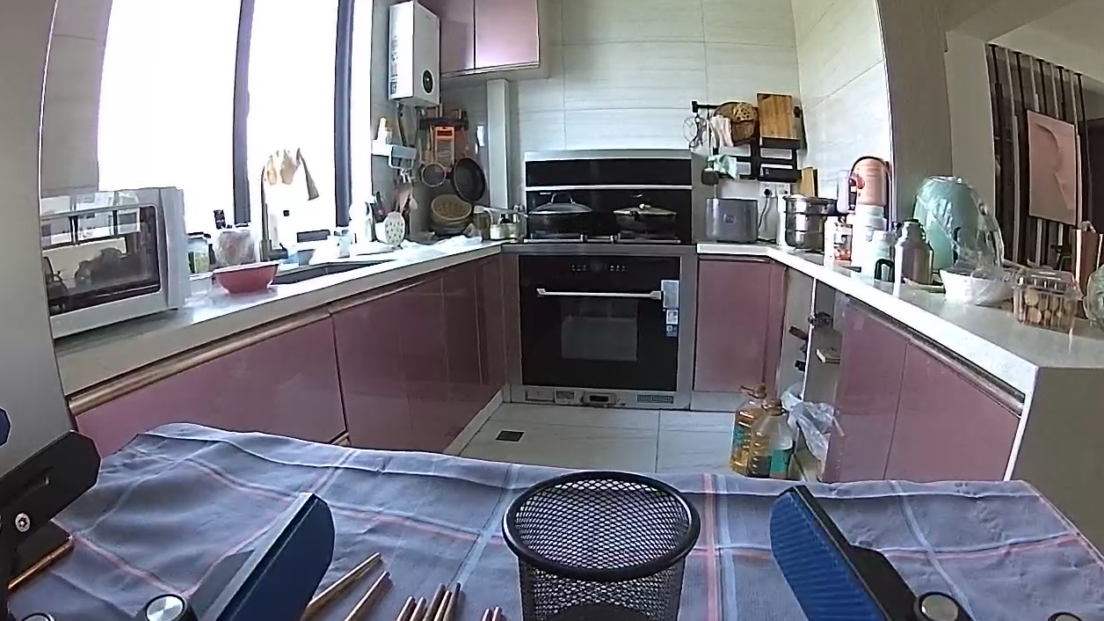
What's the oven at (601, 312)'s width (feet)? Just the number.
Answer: 2.7
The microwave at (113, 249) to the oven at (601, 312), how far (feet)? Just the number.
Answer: 6.6
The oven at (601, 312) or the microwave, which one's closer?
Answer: microwave
